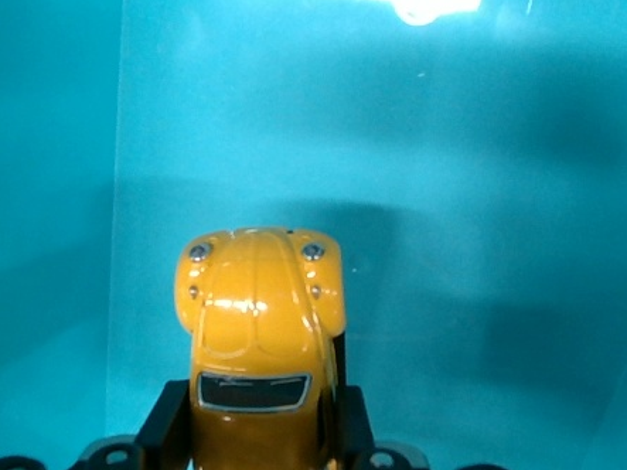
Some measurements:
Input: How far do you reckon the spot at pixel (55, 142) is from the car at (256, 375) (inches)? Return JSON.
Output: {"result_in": 4.6}
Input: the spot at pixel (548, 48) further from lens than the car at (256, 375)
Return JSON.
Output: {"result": true}
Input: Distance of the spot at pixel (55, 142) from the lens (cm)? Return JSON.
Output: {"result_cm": 19.4}
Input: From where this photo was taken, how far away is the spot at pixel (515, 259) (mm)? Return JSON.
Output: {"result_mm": 214}
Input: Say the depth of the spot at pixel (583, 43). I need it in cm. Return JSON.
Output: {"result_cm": 18.3}
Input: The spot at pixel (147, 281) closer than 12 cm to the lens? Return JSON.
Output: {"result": false}
